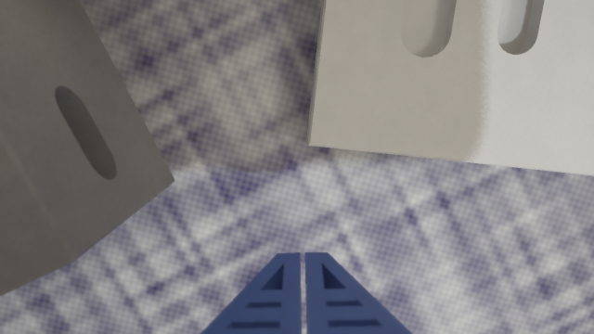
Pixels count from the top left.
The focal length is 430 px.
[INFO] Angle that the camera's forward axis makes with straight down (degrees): 10°
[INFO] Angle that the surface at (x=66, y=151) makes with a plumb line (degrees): 0°
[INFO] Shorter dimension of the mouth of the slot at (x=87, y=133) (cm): 1.1 centimeters
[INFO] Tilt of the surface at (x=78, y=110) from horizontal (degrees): 8°
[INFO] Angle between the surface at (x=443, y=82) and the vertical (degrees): 90°
